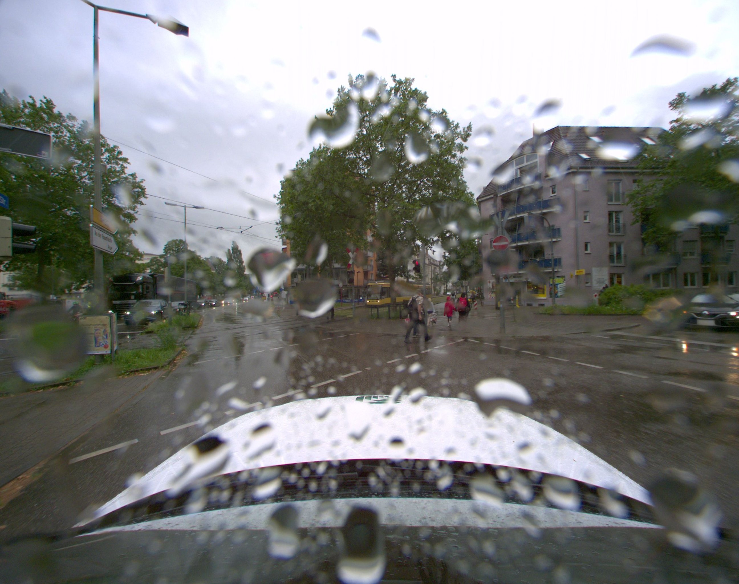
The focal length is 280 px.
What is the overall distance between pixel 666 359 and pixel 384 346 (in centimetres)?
642

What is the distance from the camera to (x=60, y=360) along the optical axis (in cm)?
661

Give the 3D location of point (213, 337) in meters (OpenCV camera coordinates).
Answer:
(-7.08, 2.02, 12.14)

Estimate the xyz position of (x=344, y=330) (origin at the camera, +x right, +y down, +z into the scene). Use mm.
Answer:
(-1415, 1835, 12882)

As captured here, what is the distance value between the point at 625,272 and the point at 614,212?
542 centimetres

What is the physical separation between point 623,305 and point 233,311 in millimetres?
35185

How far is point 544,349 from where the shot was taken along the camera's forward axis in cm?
736

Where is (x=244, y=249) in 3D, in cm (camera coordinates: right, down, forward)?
(-1537, -477, 3256)

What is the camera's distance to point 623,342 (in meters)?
8.00

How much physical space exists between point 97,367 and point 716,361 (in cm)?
1314

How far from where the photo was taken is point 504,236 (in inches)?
412

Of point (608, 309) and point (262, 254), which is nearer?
point (608, 309)

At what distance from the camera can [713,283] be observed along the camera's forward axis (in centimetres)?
2056

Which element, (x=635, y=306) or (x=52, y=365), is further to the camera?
(x=635, y=306)

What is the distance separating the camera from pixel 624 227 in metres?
24.6

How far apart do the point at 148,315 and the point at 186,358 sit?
46.7 feet

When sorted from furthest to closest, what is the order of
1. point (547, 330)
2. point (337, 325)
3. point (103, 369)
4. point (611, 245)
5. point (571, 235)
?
point (611, 245), point (571, 235), point (337, 325), point (547, 330), point (103, 369)

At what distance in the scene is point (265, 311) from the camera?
33410 millimetres

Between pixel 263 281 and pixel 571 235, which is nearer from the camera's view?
pixel 571 235

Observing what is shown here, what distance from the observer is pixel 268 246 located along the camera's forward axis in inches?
1313

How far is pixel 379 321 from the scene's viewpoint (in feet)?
55.0

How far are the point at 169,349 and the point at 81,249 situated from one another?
2036 centimetres

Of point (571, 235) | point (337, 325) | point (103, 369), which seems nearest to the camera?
point (103, 369)
